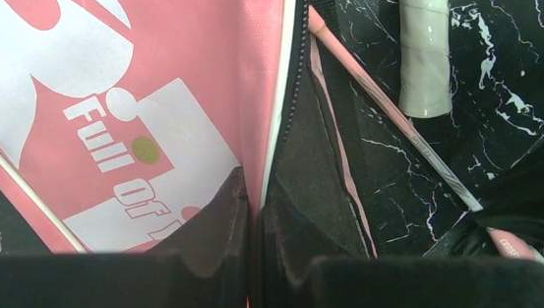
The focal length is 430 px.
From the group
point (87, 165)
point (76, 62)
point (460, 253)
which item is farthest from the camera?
point (460, 253)

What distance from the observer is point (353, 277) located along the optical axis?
0.033m

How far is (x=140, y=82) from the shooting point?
20.5 centimetres

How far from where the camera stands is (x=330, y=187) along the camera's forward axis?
27.0 centimetres

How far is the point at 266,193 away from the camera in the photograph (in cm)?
11.4

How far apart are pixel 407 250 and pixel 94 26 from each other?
0.839 feet

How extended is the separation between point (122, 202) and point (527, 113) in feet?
0.907

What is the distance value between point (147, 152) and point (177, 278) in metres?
0.190

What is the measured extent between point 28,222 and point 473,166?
0.291 meters

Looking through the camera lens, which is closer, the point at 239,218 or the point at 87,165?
the point at 239,218

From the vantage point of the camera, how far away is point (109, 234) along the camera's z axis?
0.240m

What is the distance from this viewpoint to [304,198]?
265mm

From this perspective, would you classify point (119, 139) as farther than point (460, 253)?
No

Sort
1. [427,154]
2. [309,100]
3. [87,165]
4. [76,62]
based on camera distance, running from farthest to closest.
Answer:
[427,154], [309,100], [87,165], [76,62]

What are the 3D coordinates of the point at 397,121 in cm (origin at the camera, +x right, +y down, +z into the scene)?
(8.1, -2.1, 27.6)

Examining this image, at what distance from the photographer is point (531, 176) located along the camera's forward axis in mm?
216

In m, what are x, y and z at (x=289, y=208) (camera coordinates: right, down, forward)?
(0.004, 0.013, 0.106)

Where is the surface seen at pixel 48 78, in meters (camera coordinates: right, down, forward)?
(-0.107, -0.036, 0.199)

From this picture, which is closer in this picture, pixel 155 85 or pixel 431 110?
pixel 155 85

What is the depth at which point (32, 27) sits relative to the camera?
19.0 centimetres

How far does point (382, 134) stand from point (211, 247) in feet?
0.706

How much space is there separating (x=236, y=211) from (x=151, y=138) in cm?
12.6

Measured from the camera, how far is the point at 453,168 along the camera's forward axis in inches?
11.92
